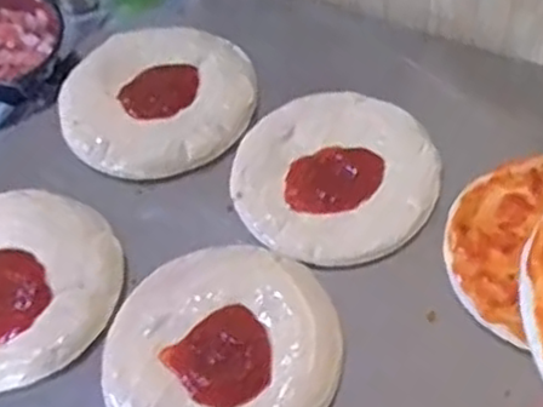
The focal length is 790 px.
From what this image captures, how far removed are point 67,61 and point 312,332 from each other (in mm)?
450

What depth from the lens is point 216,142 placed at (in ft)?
2.751

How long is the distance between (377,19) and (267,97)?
18.3 cm

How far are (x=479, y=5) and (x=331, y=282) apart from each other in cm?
34.6

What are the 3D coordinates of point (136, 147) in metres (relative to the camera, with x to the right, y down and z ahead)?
(-0.138, -0.059, 0.844)

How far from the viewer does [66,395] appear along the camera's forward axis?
0.705 m

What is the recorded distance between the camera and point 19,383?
0.716 m

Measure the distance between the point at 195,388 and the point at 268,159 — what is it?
252 millimetres

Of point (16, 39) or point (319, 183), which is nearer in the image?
point (319, 183)

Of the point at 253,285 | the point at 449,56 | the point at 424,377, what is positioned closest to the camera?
the point at 253,285

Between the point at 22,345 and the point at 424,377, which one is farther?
the point at 424,377

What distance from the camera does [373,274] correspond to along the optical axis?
84.6 centimetres

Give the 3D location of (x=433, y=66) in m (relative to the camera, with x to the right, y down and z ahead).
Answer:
(0.202, -0.172, 0.969)

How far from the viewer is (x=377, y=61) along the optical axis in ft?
3.288

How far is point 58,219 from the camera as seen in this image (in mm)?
804

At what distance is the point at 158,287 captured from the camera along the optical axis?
0.753 m

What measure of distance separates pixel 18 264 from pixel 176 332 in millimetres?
169

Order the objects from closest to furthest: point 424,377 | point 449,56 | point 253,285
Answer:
point 253,285 < point 424,377 < point 449,56

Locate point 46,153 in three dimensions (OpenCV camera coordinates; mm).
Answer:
(-247, -57, 922)

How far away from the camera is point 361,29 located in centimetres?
98.2

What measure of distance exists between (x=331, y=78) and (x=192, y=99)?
0.227 meters

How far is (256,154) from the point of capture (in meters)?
0.827

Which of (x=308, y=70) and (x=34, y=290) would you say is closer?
(x=34, y=290)
